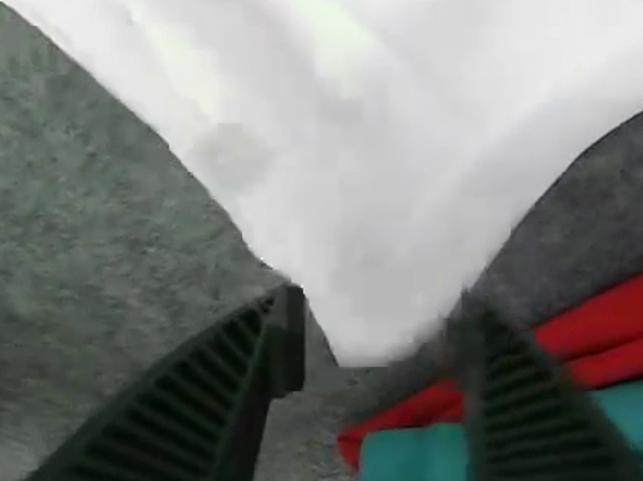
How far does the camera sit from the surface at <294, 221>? 18.5 cm.
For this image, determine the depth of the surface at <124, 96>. 17.4 cm.
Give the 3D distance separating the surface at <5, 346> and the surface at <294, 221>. 10.5 cm.
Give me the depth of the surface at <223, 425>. 9.8 cm.
